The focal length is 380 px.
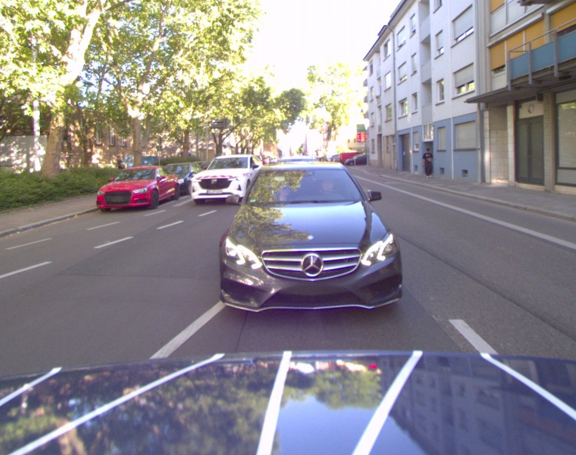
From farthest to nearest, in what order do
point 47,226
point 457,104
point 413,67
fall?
1. point 413,67
2. point 457,104
3. point 47,226

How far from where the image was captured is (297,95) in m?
45.1

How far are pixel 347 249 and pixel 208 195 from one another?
30.9 ft

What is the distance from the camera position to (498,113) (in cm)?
1616

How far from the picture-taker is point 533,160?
13858 millimetres

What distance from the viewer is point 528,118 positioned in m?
13.8

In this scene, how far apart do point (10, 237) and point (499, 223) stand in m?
11.6

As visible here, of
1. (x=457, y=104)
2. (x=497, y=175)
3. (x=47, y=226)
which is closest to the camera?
(x=47, y=226)

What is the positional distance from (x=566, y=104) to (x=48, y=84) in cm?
1715

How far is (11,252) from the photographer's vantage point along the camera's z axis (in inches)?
313

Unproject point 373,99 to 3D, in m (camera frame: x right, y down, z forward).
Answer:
(9.39, -13.91, 40.03)

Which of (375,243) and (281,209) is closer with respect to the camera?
(375,243)

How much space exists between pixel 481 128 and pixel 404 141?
1423 centimetres

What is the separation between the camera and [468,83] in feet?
59.0

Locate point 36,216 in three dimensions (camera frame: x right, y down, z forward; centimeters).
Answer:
(-761, -40, 1186)

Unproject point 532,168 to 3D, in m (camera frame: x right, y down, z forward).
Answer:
(8.99, -2.20, 13.88)

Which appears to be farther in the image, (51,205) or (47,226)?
(51,205)

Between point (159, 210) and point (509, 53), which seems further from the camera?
point (509, 53)

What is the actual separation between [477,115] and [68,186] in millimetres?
17895

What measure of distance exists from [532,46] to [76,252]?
13.2 meters

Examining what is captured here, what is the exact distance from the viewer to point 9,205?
11947 millimetres

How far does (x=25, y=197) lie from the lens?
12.8 metres

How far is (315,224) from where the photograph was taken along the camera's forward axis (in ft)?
14.3
